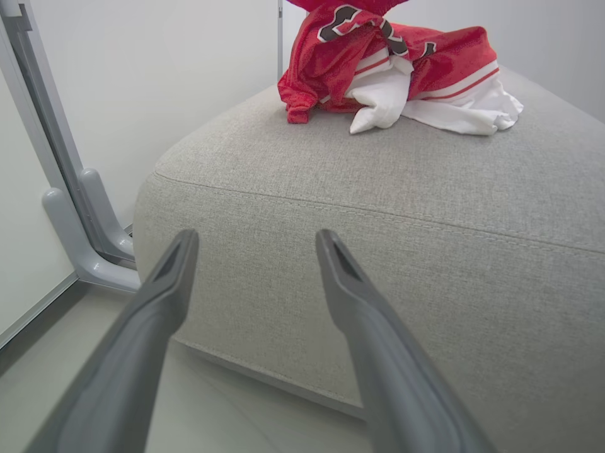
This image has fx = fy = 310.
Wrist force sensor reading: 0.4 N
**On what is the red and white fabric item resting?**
On the grey upholstered surface

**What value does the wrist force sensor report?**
The wrist force sensor reports 0.4 N.

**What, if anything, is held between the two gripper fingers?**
Nothing

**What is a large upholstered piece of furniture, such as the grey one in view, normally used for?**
Sitting or resting on

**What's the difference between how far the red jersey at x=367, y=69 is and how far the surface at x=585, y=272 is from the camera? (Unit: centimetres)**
9.4 cm farther.

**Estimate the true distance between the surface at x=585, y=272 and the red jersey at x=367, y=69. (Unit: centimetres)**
My estimate is 24.5 cm.

